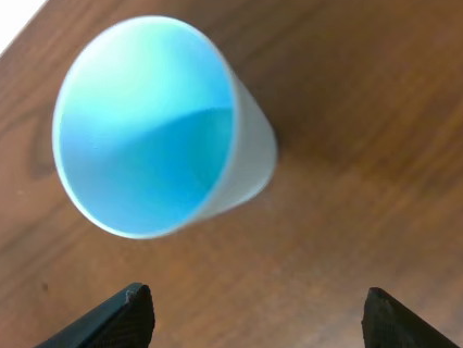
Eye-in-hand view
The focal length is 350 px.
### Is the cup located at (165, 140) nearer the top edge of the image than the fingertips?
yes

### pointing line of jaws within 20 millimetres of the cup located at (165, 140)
no

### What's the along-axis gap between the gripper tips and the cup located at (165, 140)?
roughly 0.103 metres

